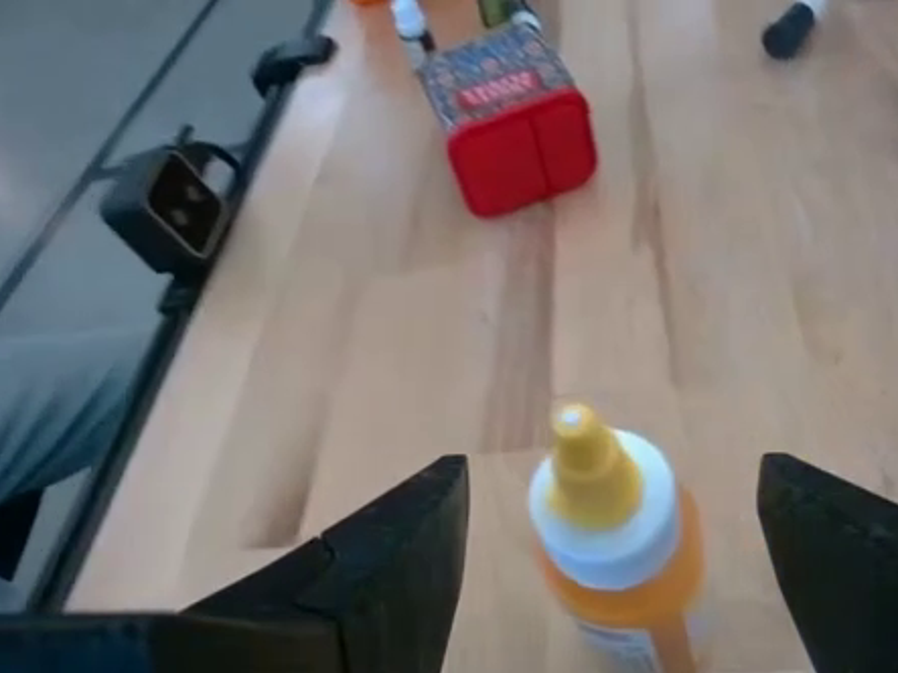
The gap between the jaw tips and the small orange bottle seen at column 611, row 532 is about 1.1 cm.
